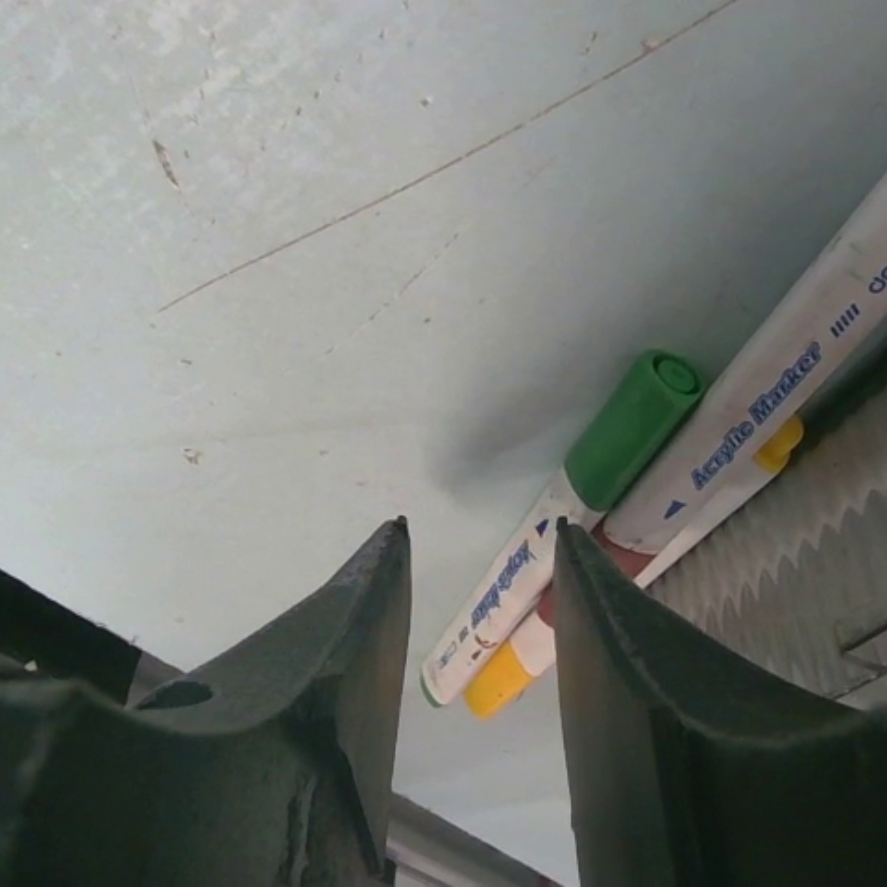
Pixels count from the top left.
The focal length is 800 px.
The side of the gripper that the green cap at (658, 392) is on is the right.
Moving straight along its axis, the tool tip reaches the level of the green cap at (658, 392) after 0.006 m.
